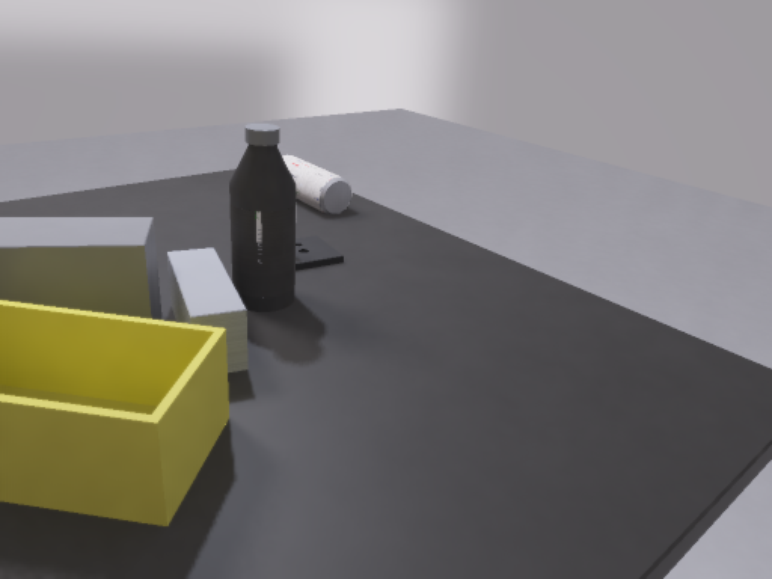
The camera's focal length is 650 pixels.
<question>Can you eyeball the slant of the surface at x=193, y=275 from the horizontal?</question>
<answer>0°</answer>
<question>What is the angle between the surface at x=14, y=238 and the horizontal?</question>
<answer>1°</answer>
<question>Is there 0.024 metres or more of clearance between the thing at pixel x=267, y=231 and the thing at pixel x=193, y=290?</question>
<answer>no</answer>
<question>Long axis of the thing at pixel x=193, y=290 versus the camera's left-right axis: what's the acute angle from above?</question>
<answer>66°</answer>
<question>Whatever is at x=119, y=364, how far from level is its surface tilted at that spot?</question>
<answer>90°</answer>
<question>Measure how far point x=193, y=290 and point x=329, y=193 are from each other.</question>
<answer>0.361 metres</answer>
